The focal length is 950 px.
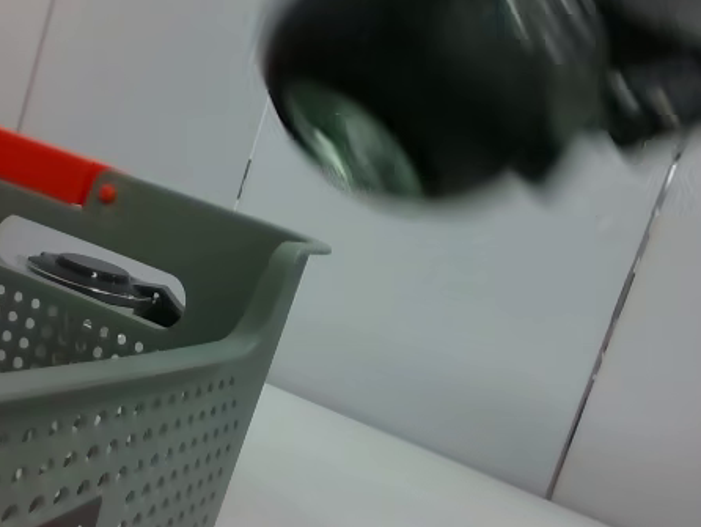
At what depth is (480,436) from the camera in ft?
2.922

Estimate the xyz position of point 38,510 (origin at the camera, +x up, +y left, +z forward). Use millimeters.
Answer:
(-63, 79, 238)

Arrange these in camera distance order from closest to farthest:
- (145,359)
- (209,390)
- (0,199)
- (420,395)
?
1. (145,359)
2. (209,390)
3. (0,199)
4. (420,395)

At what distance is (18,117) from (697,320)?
570mm

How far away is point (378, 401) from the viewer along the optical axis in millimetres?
923

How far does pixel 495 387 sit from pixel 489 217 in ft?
0.512

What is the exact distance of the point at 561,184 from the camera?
0.872 metres

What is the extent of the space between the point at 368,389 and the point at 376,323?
6.5 cm

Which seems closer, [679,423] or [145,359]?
[145,359]

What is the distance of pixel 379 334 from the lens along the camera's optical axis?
0.924m

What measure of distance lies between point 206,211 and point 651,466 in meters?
0.561

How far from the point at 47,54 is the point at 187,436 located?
388mm

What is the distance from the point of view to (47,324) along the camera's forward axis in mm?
451

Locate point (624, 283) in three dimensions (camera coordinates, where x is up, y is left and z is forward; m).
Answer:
(-0.018, -0.236, 0.853)

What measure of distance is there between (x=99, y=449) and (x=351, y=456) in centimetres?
54.9

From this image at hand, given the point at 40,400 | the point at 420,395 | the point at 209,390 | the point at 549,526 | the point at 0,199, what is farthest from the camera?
the point at 420,395

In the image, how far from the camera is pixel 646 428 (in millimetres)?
844

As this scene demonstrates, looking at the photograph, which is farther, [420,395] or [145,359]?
[420,395]

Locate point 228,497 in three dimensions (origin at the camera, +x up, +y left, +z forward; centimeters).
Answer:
(-15.2, 7.8, 61.0)

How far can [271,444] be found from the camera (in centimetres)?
75.2

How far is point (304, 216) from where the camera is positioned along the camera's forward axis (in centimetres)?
95.3

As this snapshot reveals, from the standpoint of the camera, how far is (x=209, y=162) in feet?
3.013
